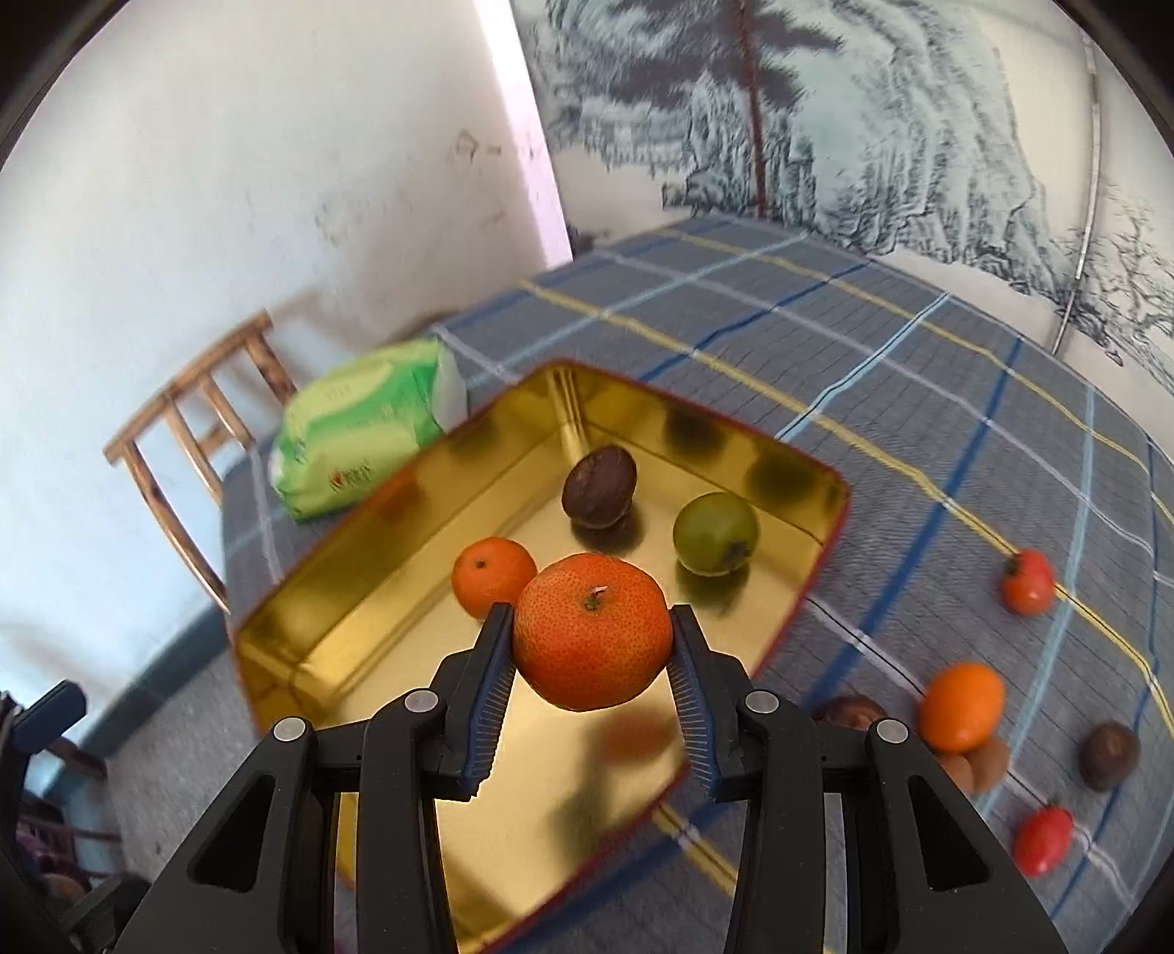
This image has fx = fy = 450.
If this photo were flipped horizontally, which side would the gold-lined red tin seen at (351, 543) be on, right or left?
Right
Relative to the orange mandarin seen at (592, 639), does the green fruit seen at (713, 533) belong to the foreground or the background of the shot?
The background
